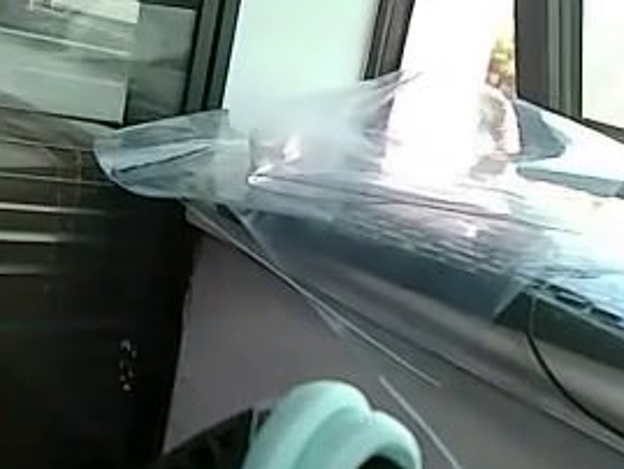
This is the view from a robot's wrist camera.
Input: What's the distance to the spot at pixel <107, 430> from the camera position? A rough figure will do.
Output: 783 mm
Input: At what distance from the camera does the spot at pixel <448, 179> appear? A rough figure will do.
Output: 701 mm
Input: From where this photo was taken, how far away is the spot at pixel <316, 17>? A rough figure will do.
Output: 771 mm
